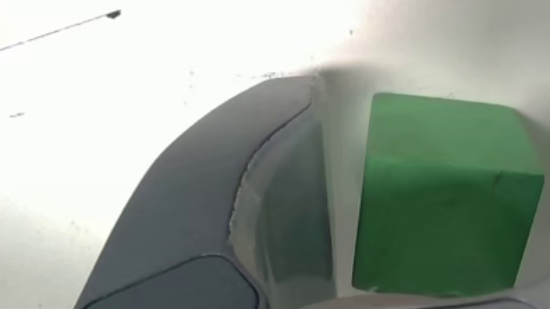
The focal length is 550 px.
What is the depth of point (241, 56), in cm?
15.8
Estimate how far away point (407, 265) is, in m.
0.125
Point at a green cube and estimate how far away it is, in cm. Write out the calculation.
Location: (447, 194)
Endpoints: (363, 189), (536, 208)
Size in the image = √((536 - 363)² + (208 - 189)²) = 174 px
Physical size ≈ 3.8 cm
Depth = focal length · physical size / size in the image = 550 · 3.8 / 174 = 12.0 cm
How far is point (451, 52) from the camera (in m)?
0.149
